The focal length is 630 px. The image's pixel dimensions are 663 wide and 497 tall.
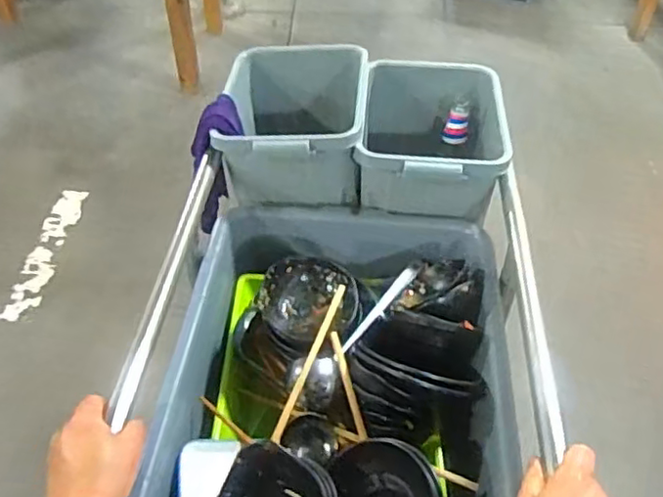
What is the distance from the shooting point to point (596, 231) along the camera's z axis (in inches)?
80.55

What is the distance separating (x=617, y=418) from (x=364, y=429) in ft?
4.108

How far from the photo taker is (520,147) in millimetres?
2548

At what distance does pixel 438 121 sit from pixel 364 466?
646 mm

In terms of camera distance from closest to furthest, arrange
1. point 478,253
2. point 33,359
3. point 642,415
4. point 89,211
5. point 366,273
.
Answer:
point 478,253, point 366,273, point 642,415, point 33,359, point 89,211

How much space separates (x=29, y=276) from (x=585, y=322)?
169.2 cm

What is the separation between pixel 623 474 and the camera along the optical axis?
1644 mm

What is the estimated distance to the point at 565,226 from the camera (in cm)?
206.5

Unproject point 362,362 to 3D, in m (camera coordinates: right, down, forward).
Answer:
(0.034, 0.127, 0.708)

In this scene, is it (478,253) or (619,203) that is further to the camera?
(619,203)

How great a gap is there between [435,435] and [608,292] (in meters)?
1.229

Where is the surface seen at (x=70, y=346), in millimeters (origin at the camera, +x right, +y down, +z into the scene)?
(-800, 302, 1945)

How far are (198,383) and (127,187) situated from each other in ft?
5.020

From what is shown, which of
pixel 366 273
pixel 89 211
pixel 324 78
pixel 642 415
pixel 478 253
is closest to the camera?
pixel 478 253

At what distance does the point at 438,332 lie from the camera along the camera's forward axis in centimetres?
75.9

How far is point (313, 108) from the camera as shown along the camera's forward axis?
3.555ft

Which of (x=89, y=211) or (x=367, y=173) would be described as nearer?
(x=367, y=173)

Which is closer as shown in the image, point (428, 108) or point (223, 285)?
point (223, 285)

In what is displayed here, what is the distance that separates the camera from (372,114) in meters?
1.077

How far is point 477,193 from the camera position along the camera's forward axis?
0.884 m

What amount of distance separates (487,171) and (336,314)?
0.288 metres

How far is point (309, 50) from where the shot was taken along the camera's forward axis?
1.022m

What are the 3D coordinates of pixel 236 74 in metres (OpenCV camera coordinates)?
(-0.154, -0.280, 1.021)
